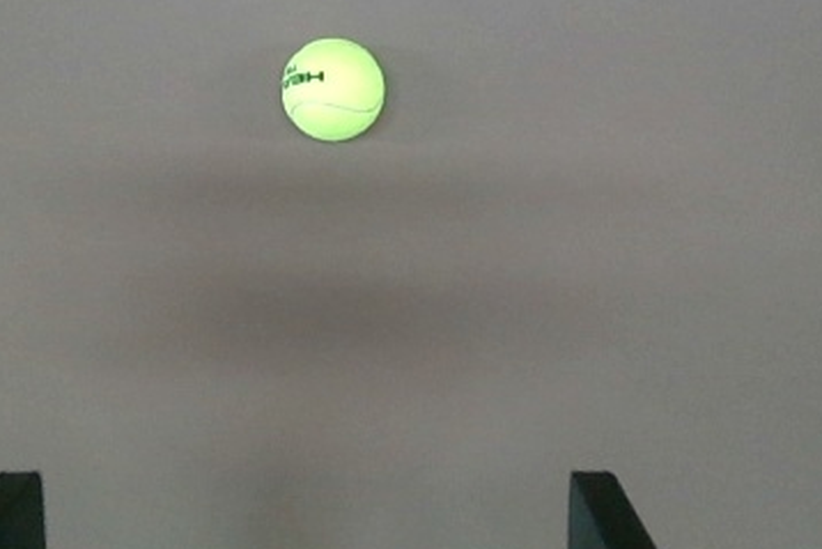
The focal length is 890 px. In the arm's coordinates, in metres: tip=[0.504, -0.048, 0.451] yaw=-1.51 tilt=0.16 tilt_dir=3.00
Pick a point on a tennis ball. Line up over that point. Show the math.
Tennis ball: pixel (329, 81)
Spot straight below the gripper: (368, 92)
Gap right in the image ≈ -0.023 m
Gap up in the image ≈ 0.009 m
Image right, in the arm's axes = (cos(yaw), sin(yaw)) = (cos(-1.51), sin(-1.51)) = (0.061, -0.998)
Image up, in the arm's axes = (-sin(yaw), cos(yaw)) = (0.998, 0.061)
Move = gap right × image right + gap up × image up = -0.023 × (0.061, -0.998) + 0.009 × (0.998, 0.061) = (0.008, 0.024) m
Goal = tip + move = (0.504, -0.048) + (0.008, 0.024) = (0.512, -0.024) m
Length of the move = √(0.008² + 0.024²) = 0.025 m
Lined up already (within 0.02 m)? 0.025 ≥ 0.02, so no
